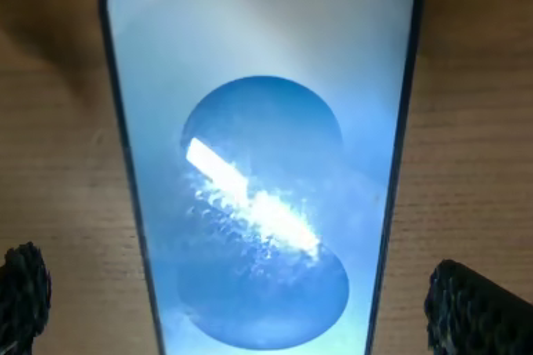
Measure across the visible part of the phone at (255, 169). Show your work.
Physical size: about 7.6 cm
Endpoints: (130, 173), (396, 166)
Size in the image = sqrt((396 - 130)^2 + (173 - 166)^2) = 266 px
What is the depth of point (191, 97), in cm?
11.7
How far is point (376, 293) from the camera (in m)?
0.150
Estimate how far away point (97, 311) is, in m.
0.162
